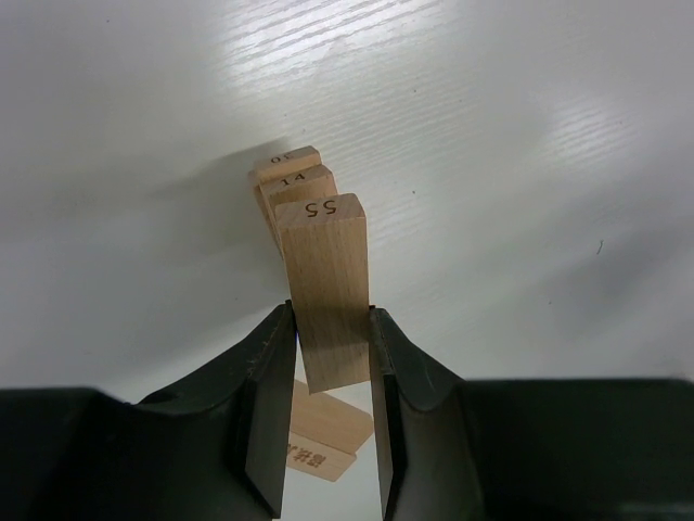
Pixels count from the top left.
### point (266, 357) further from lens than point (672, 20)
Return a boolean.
false

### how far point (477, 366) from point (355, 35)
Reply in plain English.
They're about 22.8 centimetres apart.

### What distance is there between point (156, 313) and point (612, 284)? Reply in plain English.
They're about 30.8 centimetres apart.

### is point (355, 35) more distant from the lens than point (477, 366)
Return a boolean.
false

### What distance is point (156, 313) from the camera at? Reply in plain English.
21.0 centimetres, roughly.

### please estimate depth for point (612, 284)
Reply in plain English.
It's roughly 31.3 centimetres from the lens.

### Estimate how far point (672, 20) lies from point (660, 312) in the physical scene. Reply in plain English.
~22.4 centimetres

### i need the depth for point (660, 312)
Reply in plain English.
Maybe 34.8 centimetres.

